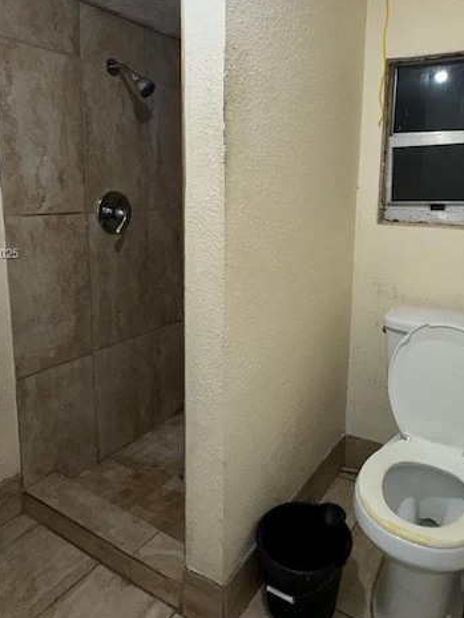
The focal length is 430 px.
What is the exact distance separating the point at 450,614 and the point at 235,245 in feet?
3.89

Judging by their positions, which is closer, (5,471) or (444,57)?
(444,57)

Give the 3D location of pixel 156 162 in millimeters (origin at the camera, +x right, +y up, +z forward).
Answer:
(-361, 739, 2083)

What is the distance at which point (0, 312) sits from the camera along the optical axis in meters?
1.68

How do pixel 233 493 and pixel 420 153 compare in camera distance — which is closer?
pixel 233 493

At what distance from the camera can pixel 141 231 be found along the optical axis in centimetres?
212

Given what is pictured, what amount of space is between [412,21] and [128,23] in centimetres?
122

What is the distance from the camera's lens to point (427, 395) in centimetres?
143

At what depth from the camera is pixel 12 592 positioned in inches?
61.2

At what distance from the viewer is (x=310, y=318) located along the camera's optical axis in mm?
1548

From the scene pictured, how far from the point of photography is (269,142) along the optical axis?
1133 millimetres

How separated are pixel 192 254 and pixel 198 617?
41.9 inches

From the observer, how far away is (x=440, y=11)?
4.54 ft

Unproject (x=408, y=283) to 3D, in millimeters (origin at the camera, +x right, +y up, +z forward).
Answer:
(729, 117, 1693)

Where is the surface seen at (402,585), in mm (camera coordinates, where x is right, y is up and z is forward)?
(482, -747, 1264)

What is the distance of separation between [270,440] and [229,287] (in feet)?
1.91

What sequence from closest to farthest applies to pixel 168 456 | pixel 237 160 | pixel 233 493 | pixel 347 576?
pixel 237 160, pixel 233 493, pixel 347 576, pixel 168 456

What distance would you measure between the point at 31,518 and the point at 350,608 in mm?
1217

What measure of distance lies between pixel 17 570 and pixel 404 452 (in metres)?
1.33

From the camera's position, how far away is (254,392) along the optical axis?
129 cm

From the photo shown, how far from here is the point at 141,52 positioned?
1.91 m

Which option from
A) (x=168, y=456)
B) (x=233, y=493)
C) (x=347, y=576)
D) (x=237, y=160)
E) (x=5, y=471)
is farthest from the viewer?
(x=168, y=456)

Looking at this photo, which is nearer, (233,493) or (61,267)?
(233,493)
